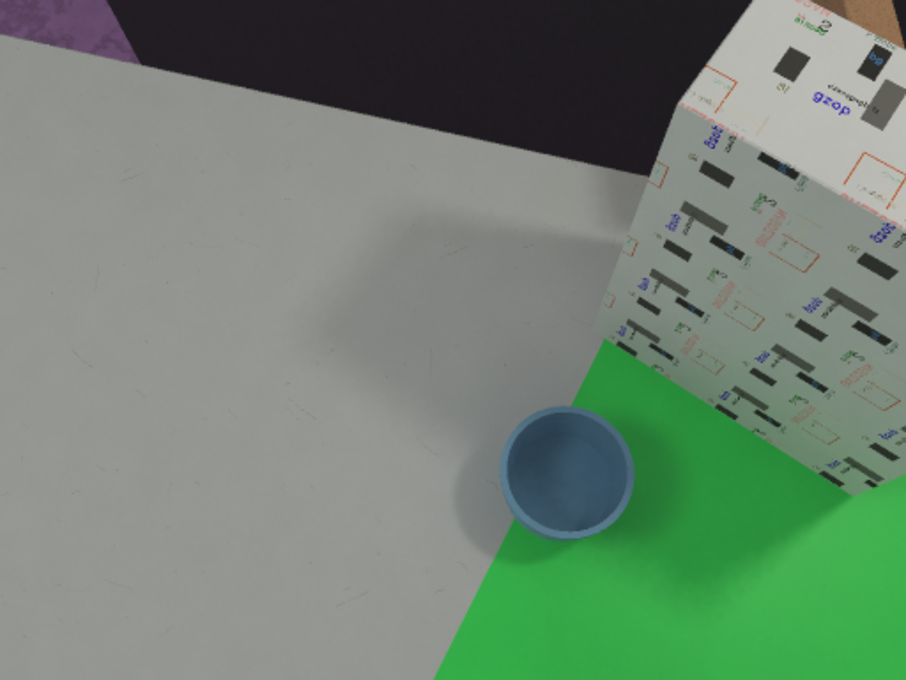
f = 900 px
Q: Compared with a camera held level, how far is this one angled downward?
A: 70 degrees.
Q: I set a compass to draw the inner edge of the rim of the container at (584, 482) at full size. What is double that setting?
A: 3 inches.
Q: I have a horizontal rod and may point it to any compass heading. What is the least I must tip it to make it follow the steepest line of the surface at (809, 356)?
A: 90 degrees.
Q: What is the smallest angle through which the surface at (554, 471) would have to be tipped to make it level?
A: 0 degrees.
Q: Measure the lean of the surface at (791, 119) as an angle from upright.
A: 90 degrees.
